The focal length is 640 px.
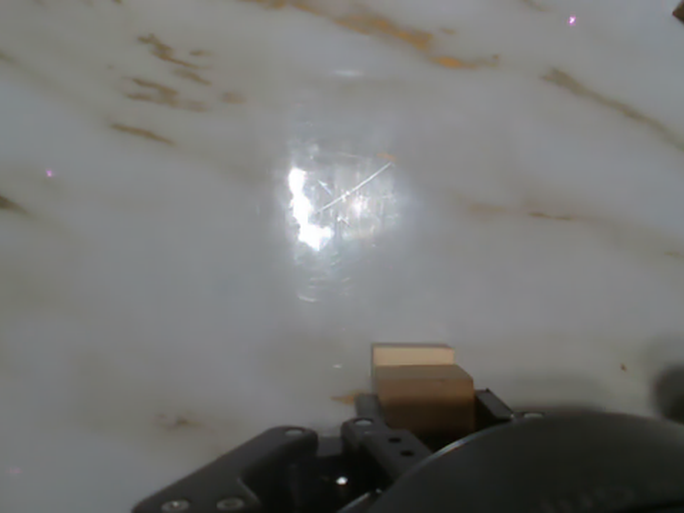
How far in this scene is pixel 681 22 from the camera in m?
0.269

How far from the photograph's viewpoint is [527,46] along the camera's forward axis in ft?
0.890

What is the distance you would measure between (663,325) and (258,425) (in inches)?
6.57

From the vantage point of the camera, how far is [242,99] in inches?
10.79

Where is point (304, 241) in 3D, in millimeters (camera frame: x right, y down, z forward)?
(-16, -6, 269)

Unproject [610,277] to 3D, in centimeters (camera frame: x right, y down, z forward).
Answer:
(10.8, 0.8, 26.4)

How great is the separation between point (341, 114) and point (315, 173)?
2.7 centimetres

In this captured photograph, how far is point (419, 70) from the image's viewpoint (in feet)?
0.893

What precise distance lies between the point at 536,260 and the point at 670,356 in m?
0.064

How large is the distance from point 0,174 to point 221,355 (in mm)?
125

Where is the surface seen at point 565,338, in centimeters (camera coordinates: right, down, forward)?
(8.9, 3.3, 26.3)

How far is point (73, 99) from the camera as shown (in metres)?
0.277

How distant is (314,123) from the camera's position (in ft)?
0.893

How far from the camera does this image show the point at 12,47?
0.279 meters

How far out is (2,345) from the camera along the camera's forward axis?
27.0 cm

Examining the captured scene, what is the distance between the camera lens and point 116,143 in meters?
0.275

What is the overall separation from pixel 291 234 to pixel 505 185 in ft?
0.296

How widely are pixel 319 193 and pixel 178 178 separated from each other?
61 mm
